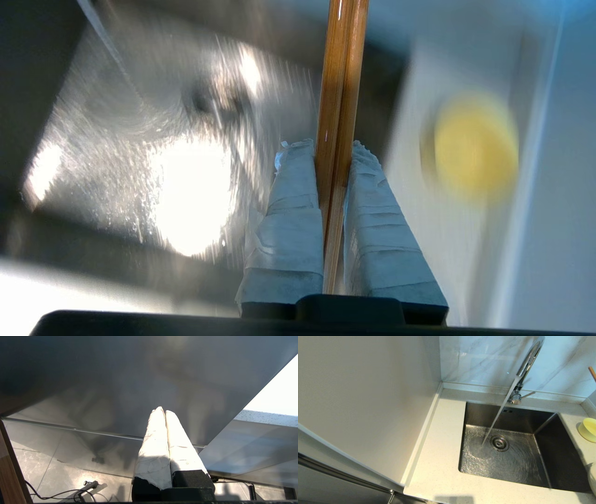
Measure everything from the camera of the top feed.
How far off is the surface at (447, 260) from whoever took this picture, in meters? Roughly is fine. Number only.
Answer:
0.39
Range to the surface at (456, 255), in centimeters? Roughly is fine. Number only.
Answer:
39
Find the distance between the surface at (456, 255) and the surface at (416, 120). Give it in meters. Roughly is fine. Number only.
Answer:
0.18
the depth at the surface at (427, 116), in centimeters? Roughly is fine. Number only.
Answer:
40
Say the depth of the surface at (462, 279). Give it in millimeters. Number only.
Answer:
387
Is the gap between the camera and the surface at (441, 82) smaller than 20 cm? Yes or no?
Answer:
no
